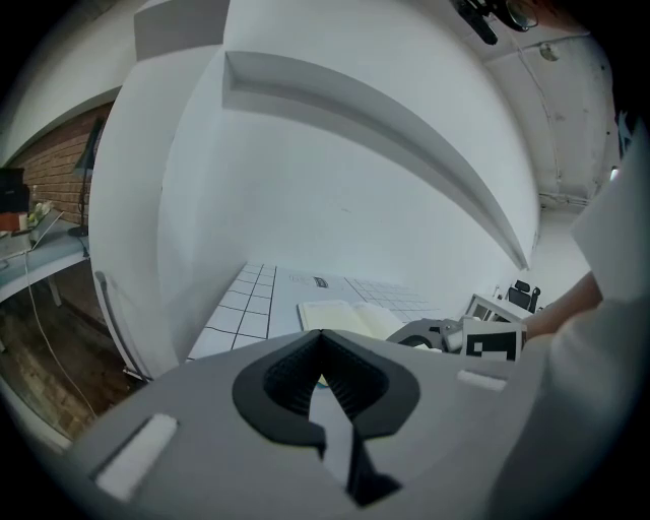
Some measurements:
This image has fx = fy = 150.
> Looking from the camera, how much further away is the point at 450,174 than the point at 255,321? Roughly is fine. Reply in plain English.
Roughly 40cm farther from the camera.
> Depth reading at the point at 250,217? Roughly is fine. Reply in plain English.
The point at 250,217 sits about 53cm away.
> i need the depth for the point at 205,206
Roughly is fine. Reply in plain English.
About 47cm from the camera.
